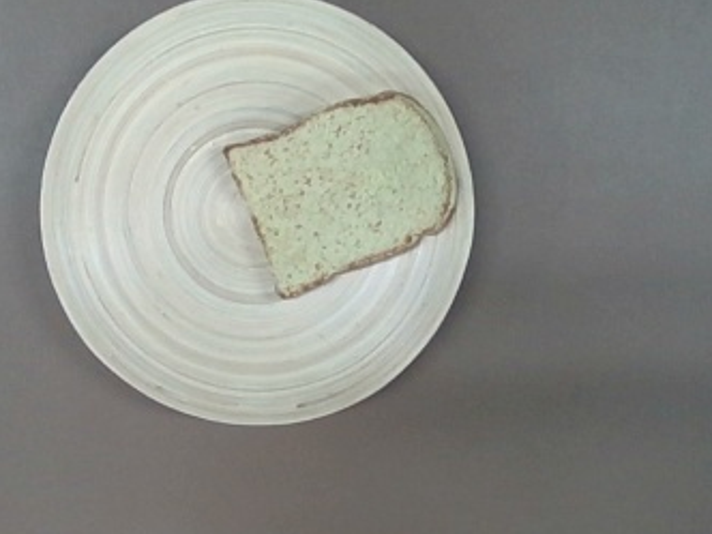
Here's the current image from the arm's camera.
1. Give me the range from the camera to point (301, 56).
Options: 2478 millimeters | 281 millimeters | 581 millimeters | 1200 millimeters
581 millimeters
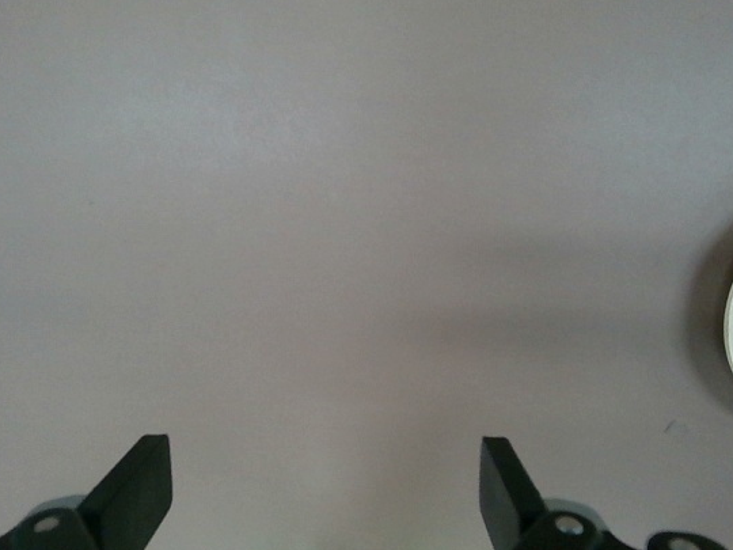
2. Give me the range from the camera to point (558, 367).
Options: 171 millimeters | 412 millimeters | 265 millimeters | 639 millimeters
639 millimeters
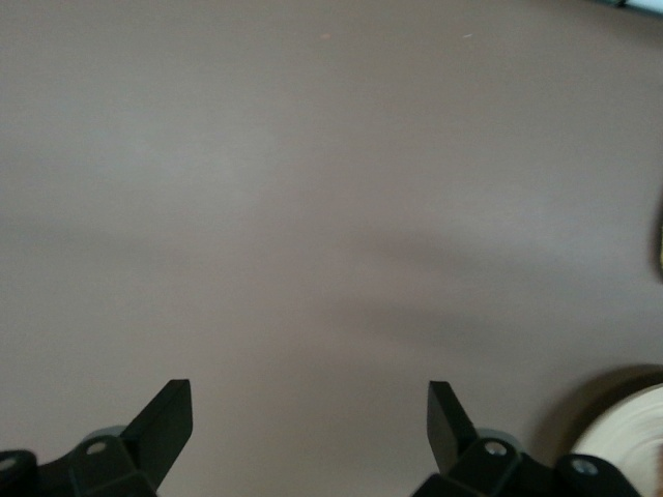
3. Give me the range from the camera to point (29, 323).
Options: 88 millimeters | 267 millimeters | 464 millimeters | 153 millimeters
464 millimeters
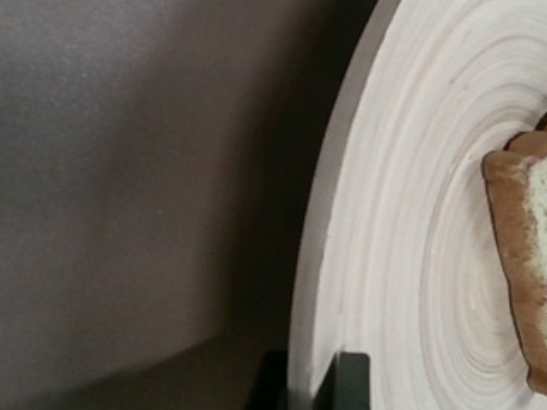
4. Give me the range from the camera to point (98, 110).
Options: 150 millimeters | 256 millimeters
150 millimeters
